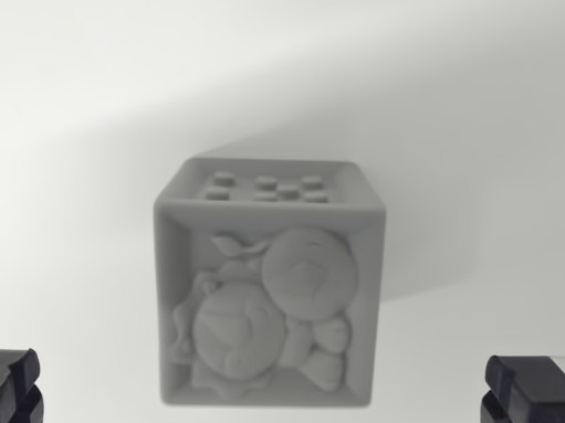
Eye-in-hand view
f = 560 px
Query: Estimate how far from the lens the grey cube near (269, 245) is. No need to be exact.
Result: 5 inches
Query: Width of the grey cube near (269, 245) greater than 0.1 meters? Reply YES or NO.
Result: NO
